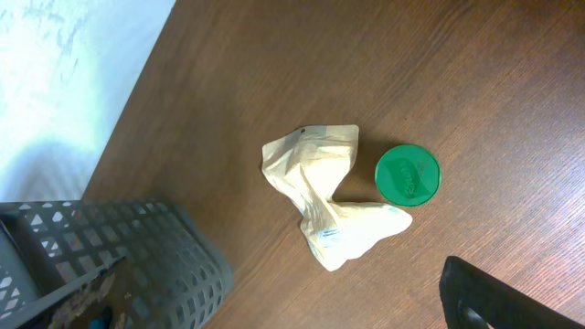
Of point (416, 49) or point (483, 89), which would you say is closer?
point (483, 89)

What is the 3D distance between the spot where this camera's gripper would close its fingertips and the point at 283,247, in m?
0.382

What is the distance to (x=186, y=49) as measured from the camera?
0.525 metres

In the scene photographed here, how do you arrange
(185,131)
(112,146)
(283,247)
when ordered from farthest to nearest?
1. (112,146)
2. (185,131)
3. (283,247)

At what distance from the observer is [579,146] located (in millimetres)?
317

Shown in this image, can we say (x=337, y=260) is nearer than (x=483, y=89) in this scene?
No

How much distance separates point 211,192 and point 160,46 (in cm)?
29.1

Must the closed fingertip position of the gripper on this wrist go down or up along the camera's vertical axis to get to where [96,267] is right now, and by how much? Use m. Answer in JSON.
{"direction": "down", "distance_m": 0.080}

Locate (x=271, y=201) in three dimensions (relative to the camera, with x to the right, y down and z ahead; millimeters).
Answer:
(-30, 60, 470)

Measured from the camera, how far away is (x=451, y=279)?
0.291ft

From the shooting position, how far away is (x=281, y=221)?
464 mm

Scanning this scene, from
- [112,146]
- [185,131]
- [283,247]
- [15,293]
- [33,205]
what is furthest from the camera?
[112,146]

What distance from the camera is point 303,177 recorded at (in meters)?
0.379

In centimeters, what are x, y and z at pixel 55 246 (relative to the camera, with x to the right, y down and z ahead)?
(-24.9, 8.8, 31.1)

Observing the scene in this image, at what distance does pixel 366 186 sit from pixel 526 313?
0.352m

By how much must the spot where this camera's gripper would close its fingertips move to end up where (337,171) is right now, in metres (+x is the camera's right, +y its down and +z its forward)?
(0.061, -0.025, 0.285)

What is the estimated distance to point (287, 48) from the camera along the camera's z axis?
44.8 cm

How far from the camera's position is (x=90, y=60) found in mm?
497

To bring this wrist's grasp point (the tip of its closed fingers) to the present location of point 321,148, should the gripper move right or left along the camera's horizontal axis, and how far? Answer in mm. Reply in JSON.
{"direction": "right", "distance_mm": 41}

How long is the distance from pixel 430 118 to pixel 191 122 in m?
0.386

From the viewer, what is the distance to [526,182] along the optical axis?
336 millimetres

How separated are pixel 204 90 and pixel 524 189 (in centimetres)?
47.9

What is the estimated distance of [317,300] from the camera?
44.5 cm

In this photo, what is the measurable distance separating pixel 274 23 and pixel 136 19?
24.9cm

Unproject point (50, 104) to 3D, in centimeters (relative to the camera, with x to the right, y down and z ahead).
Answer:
(-40.4, -9.9, 49.5)

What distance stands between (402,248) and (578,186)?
19.9 cm

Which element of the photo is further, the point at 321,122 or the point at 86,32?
the point at 86,32
